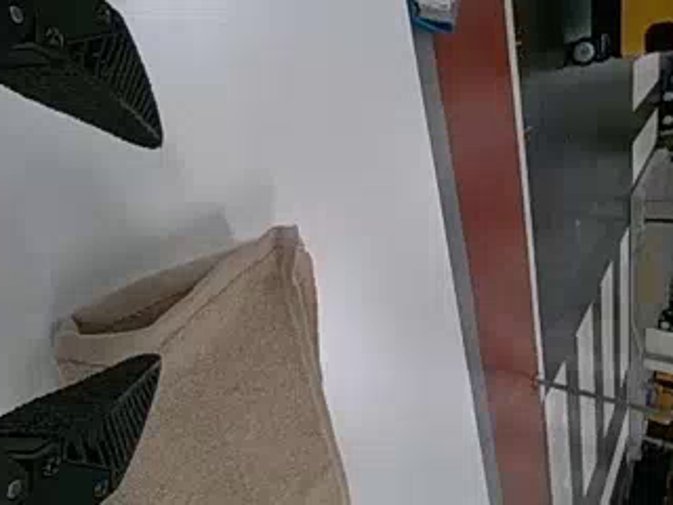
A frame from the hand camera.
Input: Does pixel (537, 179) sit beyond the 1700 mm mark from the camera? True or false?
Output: True
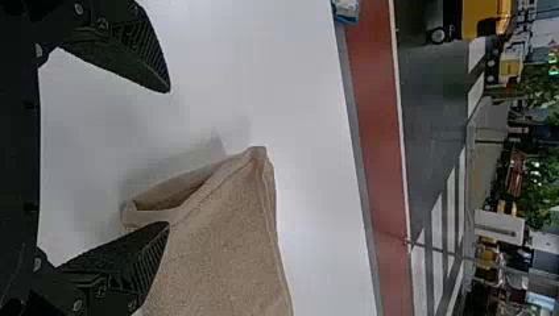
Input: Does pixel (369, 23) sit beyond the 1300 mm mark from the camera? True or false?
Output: True
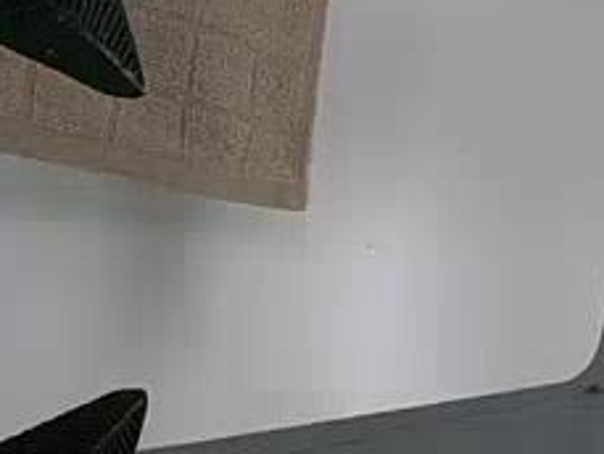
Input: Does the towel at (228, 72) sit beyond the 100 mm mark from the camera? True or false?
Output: True
